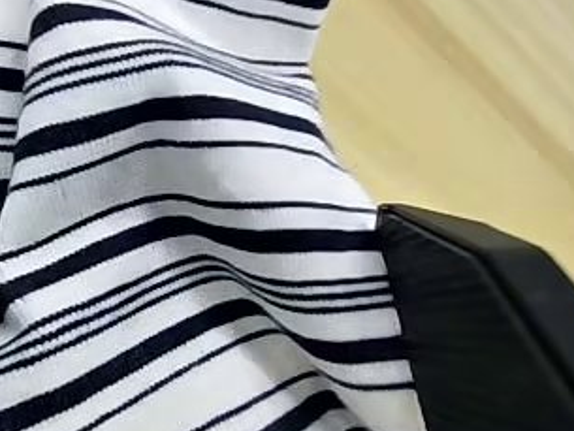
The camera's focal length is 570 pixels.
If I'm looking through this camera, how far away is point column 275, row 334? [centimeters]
9.9
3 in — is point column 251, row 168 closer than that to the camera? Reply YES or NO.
NO
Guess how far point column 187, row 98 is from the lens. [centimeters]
9.0
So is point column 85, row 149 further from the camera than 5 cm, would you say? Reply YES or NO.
YES
